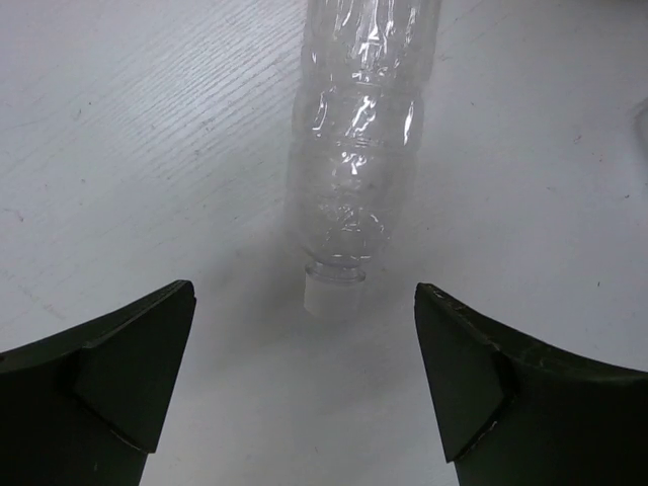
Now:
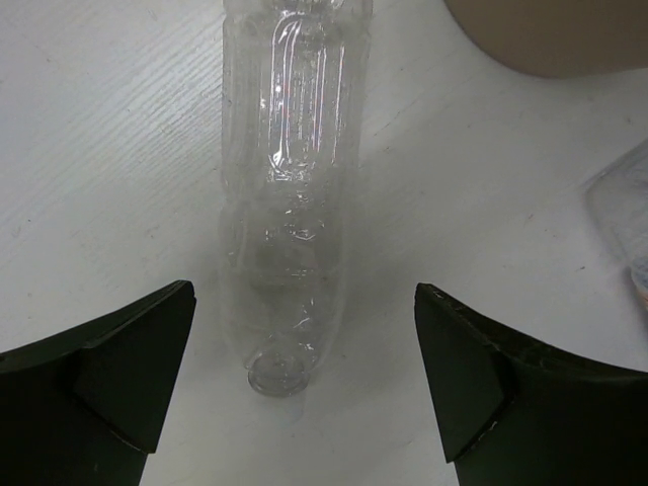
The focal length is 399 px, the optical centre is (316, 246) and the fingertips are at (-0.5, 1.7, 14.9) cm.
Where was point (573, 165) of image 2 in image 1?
[625, 87]
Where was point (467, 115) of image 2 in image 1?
[523, 29]
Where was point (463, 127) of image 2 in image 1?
[519, 40]
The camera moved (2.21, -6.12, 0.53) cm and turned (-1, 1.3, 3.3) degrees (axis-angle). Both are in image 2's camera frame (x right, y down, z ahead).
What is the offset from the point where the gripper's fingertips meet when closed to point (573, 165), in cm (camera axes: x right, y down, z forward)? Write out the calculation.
Match in image 1: (625, 87)
Lens distortion: small
With the camera's turn undone = (625, 87) rotated by (1, -1.3, -3.3) degrees = (603, 64)
Shift in y = 64 - 165 = -101 px
Pixels from centre = 64 - 246 = -182 px
Depth = (focal length · move down - pixels from centre · move ahead) / shift = (399 · (-6.12) - (-182) · 0.53) / (-101) = (-2441.88 - (-96.46)) / (-101) = -2345.42 / (-101) = 23.2 cm
Right of the camera ≈ 15.2 cm
Down from the camera ≈ -4.8 cm
Offset = (right, down, depth) - fingertips = (15.2, -4.8, 23.2) - (-0.5, 1.7, 14.9) = (15.7, -6.5, 8.3) cm
Is that point where the fingertips would close? no
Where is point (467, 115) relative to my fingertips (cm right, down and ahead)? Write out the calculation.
Match in image 1: (523, 29)
Lens distortion: small
With the camera's turn undone = (523, 29) rotated by (1, -1.3, -3.3) degrees = (501, 11)
Shift in y = 11 - 115 = -104 px
Pixels from centre = 11 - 246 = -235 px
Depth = (focal length · move down - pixels from centre · move ahead) / shift = (399 · (-6.12) - (-235) · 0.53) / (-104) = (-2441.88 - (-124.55)) / (-104) = -2317.33 / (-104) = 22.3 cm
Right of the camera = (x - centre x) · depth / focal length = (467 - 316) · 22.3 / 399 = 8.4 cm
Down from the camera = (y - centre y) · depth / focal length = (115 - 246) · 22.3 / 399 = -7.3 cm
Offset = (right, down, depth) - fingertips = (8.4, -7.3, 22.3) - (-0.5, 1.7, 14.9) = (8.9, -9.0, 7.4) cm
Is that point where the fingertips would close? no
